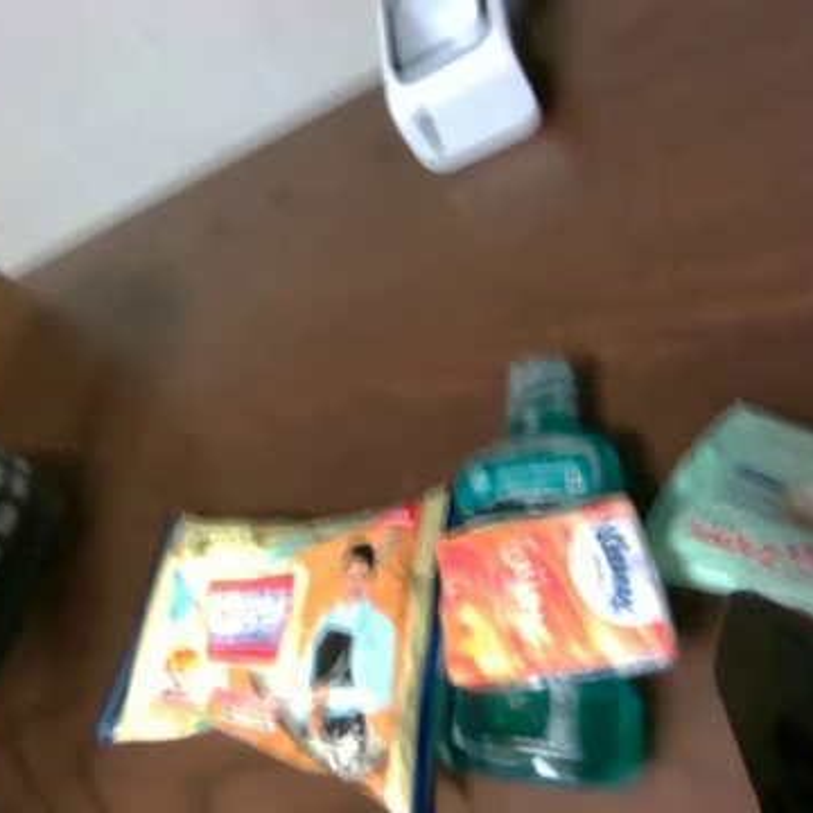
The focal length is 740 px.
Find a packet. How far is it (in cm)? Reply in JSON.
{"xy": [552, 601], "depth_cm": 24.3}
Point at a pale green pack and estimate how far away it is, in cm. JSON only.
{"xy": [805, 520], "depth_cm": 23.2}
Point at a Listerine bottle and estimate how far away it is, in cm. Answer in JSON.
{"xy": [552, 730], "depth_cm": 24.7}
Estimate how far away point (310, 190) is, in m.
0.62
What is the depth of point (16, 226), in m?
0.95
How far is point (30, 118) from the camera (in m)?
0.78
